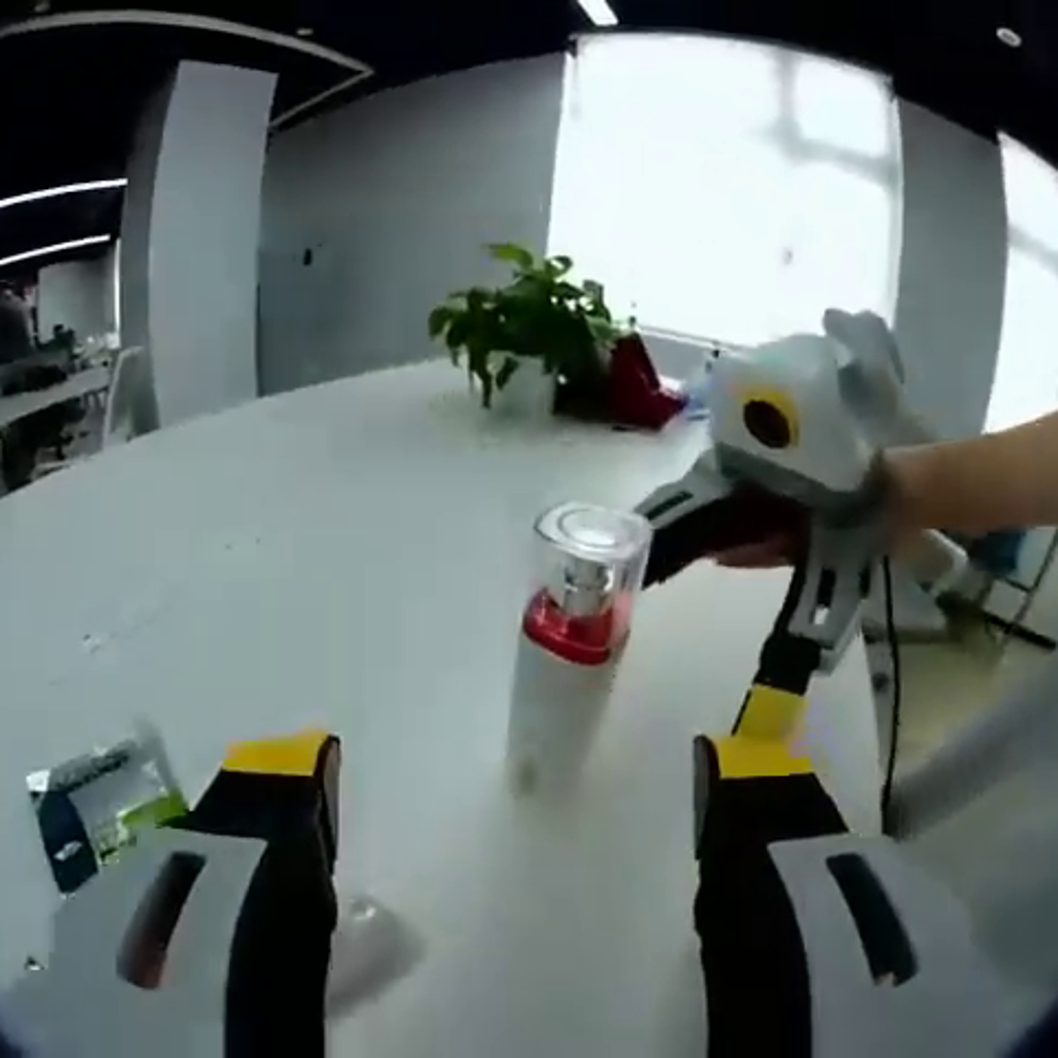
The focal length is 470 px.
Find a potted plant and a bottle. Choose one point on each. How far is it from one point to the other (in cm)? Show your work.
Potted plant: pixel (538, 331), depth: about 79.5 cm
Bottle: pixel (591, 549), depth: about 15.6 cm
Difference in the image plane: about 36.4 cm
Depth difference = 79.5 - 15.6 = 63.9 cm
Straight-line distance = sqrt(difference in the image plane^2 + depth difference^2) = sqrt(36.4^2 + 63.9^2) = 73.5 cm
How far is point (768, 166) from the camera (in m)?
1.484
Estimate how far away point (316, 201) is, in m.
2.434
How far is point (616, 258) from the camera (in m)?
2.047
